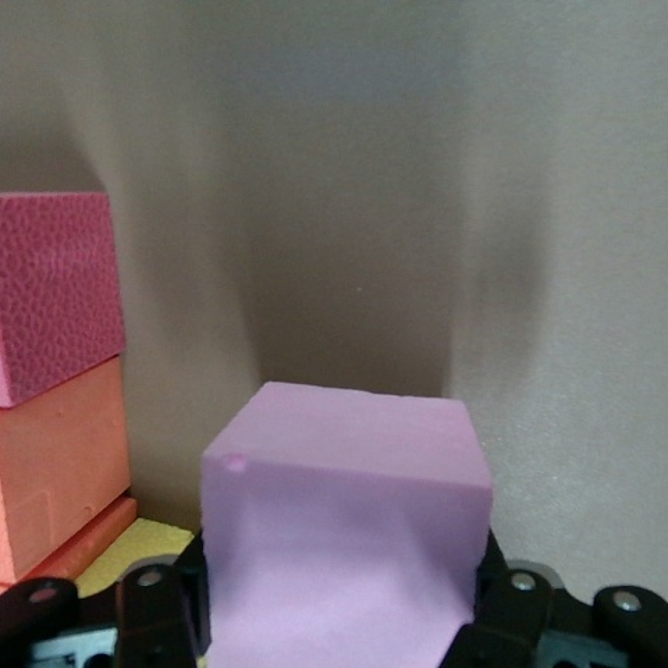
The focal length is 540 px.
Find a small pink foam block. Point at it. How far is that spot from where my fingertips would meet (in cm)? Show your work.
Where the fingertips would meet: at (351, 543), depth ≈ 16.4 cm
Small pink foam block: at (348, 500), depth ≈ 11.2 cm
Forward = object depth - fingertip depth = 11.2 - 16.4 = -5.2 cm
Right of the fingertips ≈ 0.3 cm
Down from the fingertips ≈ -2.9 cm
Distance = √(forward² + right² + down²) = √((-5.2)² + 0.3² + (-2.9)²) = 6.0 cm
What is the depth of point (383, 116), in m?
0.175
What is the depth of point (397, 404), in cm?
16.0
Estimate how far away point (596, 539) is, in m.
0.206
